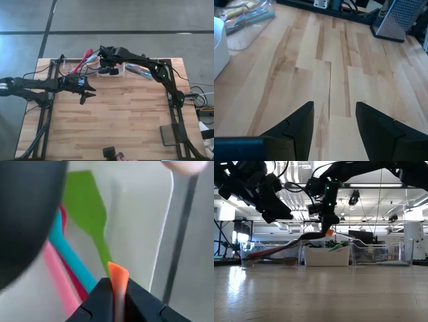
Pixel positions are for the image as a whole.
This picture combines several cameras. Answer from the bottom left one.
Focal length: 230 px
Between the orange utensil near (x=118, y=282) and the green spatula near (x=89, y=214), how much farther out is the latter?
Around 141 millimetres deeper.
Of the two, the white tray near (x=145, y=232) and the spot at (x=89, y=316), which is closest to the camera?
The spot at (x=89, y=316) is closest.
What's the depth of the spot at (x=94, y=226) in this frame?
236 millimetres from the camera.
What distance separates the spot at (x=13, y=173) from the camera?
That's 87 millimetres.
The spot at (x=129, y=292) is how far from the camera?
Roughly 87 millimetres from the viewpoint.
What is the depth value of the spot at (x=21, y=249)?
95 millimetres, roughly.
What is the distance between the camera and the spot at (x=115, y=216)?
Estimated at 242 millimetres.
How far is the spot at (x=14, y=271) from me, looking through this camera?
Around 95 millimetres.
